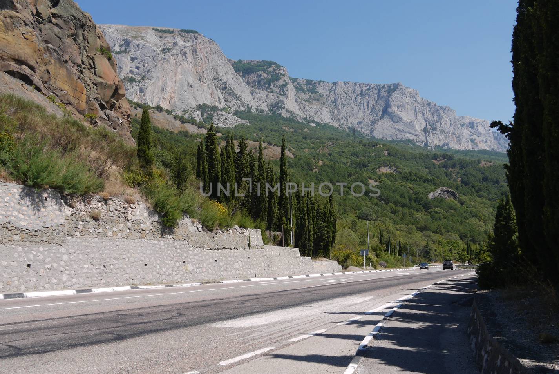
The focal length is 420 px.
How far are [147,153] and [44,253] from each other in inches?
535

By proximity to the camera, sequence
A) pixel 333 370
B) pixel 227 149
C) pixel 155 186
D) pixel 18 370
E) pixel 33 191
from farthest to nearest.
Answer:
pixel 227 149 → pixel 155 186 → pixel 33 191 → pixel 333 370 → pixel 18 370

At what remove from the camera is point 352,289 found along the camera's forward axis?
1983 centimetres

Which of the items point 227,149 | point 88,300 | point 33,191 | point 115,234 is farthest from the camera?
point 227,149

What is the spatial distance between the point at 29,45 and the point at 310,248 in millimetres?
35765

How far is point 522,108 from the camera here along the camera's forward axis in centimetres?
1076

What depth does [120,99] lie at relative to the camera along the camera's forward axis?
46874 mm

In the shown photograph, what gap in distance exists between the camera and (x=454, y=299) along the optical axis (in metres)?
17.1

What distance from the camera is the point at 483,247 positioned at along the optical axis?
84.9 ft

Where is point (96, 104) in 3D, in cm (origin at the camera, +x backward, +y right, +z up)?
(-4011, -1709, 767)

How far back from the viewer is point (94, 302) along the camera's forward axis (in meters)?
11.7

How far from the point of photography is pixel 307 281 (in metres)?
26.6

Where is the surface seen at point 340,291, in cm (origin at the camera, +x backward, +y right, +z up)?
(-1832, 263, -454)

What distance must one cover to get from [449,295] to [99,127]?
25894 mm

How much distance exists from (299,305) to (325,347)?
5418 millimetres

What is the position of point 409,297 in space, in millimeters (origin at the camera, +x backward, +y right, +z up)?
(-16666, 5141, -4374)

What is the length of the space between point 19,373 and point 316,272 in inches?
1680

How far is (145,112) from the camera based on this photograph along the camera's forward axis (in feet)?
104

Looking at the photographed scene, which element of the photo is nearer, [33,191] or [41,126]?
[33,191]

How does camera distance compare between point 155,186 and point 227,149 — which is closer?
point 155,186

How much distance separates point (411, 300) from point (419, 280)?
16.3 meters

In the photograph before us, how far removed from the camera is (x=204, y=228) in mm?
25695

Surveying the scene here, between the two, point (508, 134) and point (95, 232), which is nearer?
point (508, 134)
